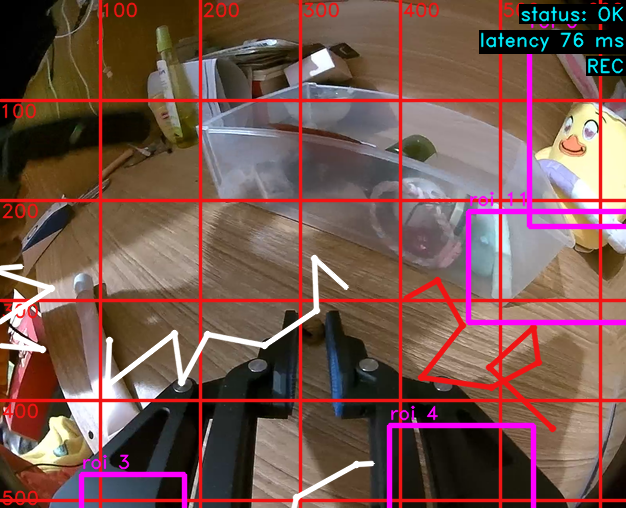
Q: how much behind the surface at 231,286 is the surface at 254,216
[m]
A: approx. 0.043 metres
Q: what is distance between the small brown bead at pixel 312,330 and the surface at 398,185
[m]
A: approx. 0.089 metres
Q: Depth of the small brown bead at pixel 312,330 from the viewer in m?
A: approx. 0.127 metres
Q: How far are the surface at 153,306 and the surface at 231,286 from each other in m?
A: approx. 0.062 metres
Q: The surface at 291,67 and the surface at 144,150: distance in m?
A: approx. 0.273 metres
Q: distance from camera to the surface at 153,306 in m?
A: approx. 0.144 metres
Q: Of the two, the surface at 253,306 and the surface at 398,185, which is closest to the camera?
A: the surface at 398,185
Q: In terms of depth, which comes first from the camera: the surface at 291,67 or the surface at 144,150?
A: the surface at 291,67
